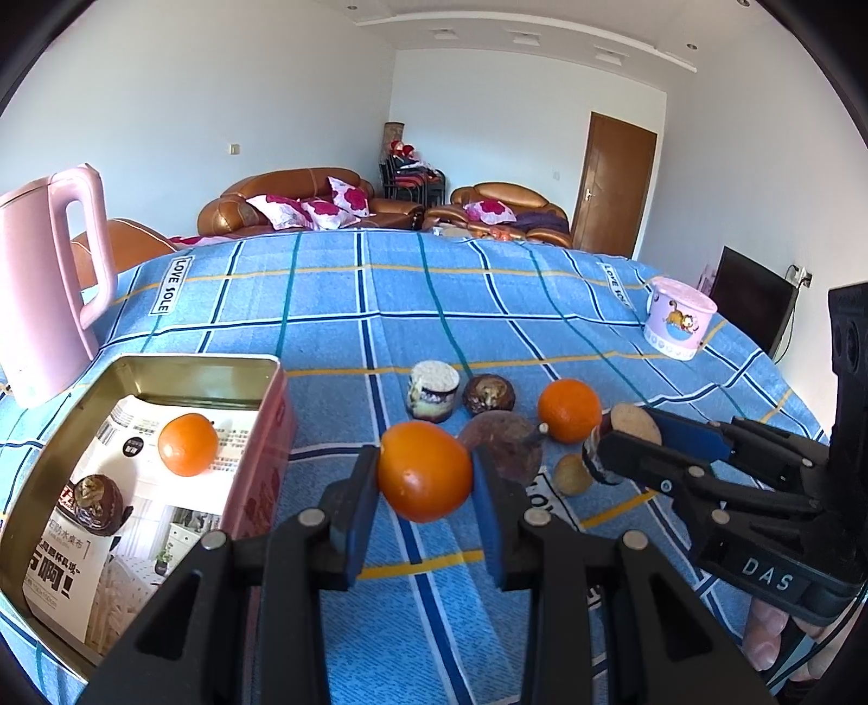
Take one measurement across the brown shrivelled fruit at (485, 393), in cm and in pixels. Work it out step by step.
Physical size ≈ 3.6 cm
Edge pixels: (462, 397), (513, 389)
Size in pixels = √((513 - 462)² + (397 - 389)²) = 52 px
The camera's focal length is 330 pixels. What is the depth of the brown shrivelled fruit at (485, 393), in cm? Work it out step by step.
Depth = focal length × physical size / size in pixels = 330 × 3.6 / 52 = 22.8 cm
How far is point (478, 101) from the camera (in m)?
3.092
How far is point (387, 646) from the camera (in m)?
0.101
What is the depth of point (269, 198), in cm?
191.0
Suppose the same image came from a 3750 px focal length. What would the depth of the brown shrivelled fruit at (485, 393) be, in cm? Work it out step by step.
Depth = focal length × physical size / size in pixels = 3750 × 3.6 / 52 = 259.6 cm
